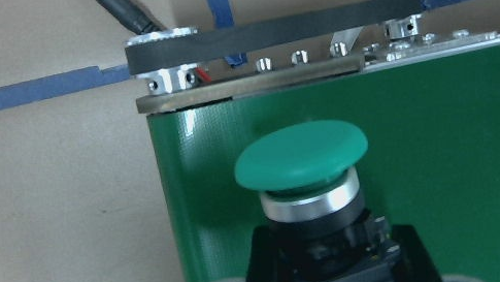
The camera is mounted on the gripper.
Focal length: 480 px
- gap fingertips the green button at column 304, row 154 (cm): 4.3
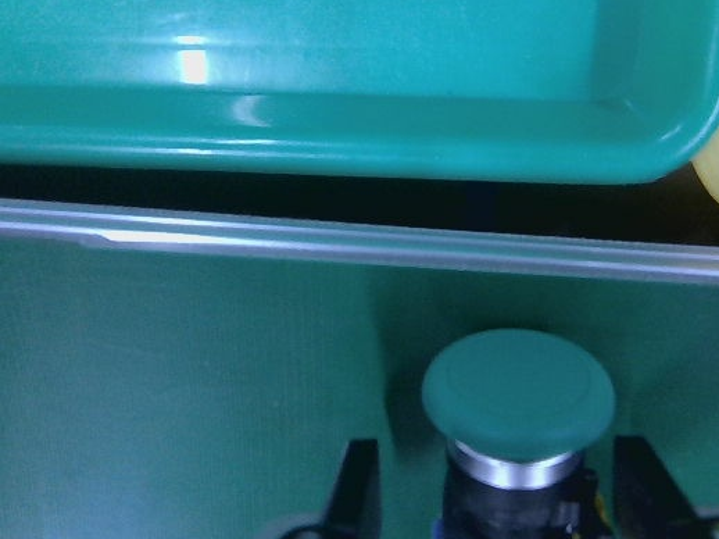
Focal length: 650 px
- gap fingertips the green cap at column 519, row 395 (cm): 3.4
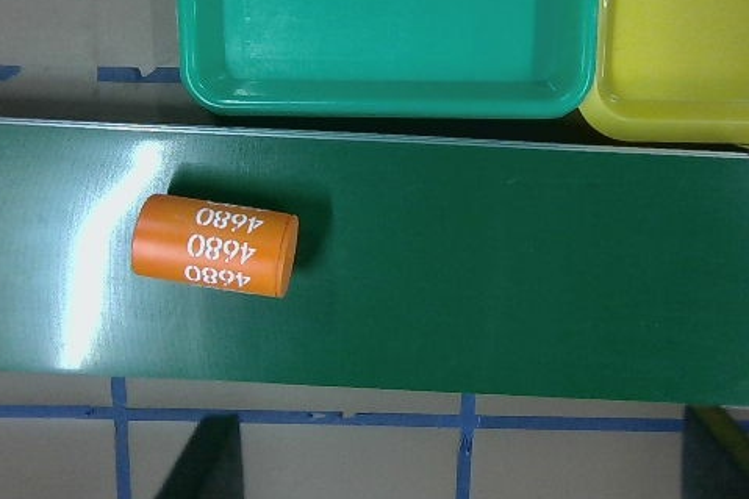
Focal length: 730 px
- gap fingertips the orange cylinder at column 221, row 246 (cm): 25.6
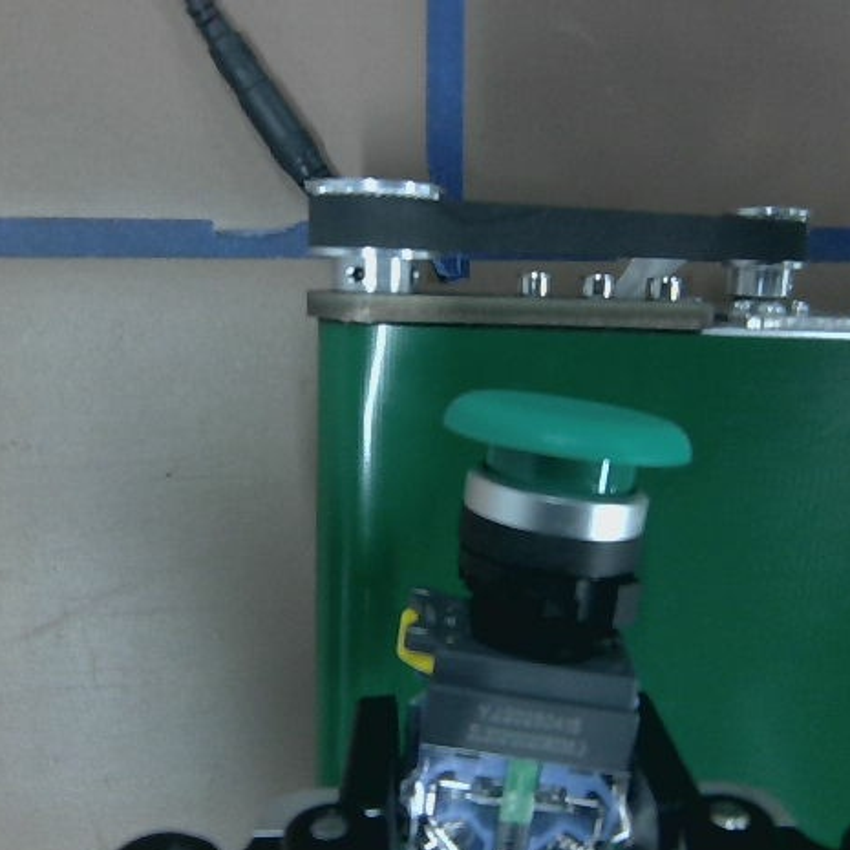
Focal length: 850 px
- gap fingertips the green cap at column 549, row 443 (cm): 6.3
